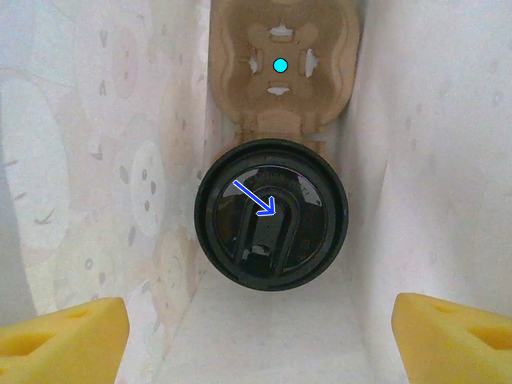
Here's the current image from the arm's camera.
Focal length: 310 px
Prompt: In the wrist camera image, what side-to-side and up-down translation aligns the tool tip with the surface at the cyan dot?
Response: Right 2.0 centimetres, up 5.7 centimetres

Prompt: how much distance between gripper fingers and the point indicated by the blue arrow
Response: 7.6 centimetres

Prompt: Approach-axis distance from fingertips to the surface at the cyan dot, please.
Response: 22.1 centimetres

